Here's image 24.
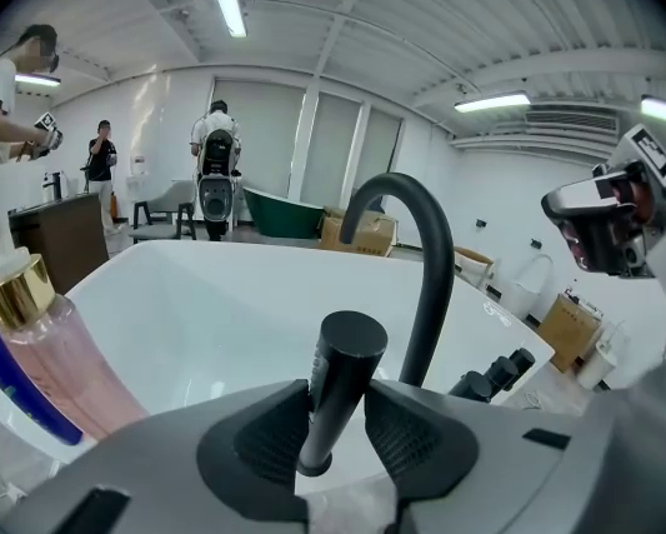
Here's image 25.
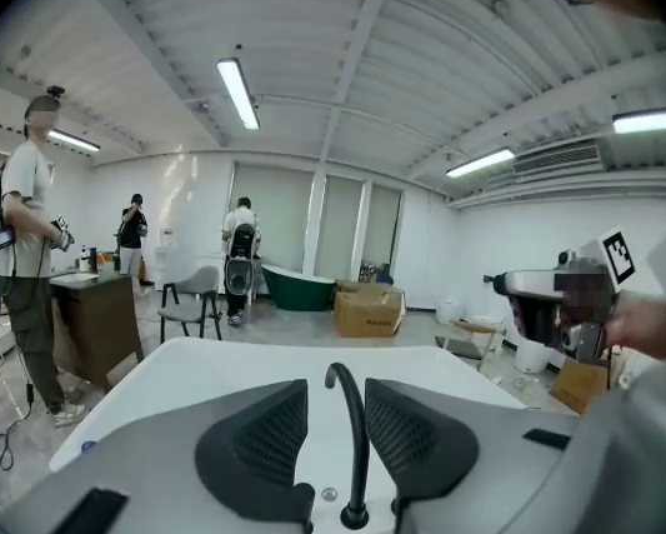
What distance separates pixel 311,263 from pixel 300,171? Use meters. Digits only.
1.86
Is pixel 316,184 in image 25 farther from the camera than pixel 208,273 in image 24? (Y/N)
Y
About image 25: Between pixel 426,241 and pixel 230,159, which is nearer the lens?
pixel 230,159
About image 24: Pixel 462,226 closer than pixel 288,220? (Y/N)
N
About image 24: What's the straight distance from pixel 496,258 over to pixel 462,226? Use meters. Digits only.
1.03
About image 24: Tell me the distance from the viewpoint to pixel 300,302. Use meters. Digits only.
0.72
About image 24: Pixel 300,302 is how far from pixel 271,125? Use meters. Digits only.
3.51
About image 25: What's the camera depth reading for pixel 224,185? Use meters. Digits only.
3.33
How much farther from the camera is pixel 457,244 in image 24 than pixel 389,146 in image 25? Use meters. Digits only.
0.69
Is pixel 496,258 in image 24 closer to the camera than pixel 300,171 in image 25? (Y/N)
Y
